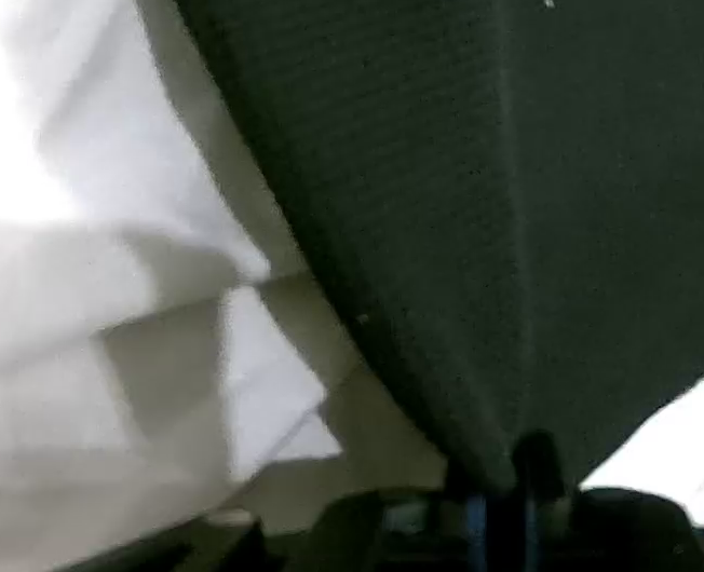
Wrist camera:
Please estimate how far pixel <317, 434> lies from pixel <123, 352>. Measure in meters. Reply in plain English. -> They're about 0.038 m apart.
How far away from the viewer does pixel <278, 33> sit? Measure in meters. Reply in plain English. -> Maybe 0.112 m.
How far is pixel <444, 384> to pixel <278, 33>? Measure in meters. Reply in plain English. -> 0.059 m or so.
